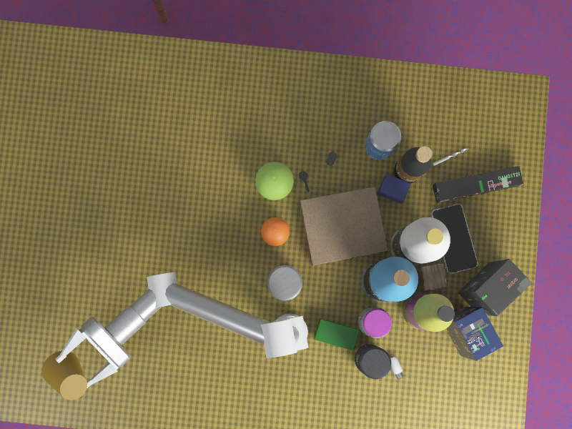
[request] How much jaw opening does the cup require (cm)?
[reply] Edge to edge, the cup spans 7 centimetres.
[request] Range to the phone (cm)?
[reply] From the look of it, the phone is 191 centimetres from the camera.
